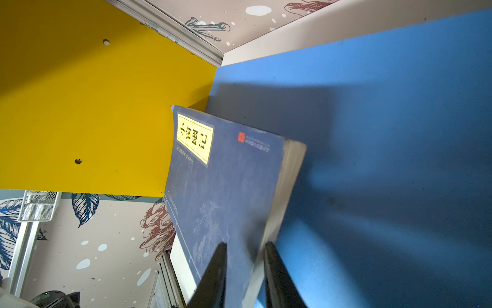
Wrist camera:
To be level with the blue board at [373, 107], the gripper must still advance 1.2 in.
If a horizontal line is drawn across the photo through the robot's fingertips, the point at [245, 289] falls below it.
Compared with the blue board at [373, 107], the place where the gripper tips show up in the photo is lower.
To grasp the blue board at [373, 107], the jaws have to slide right.
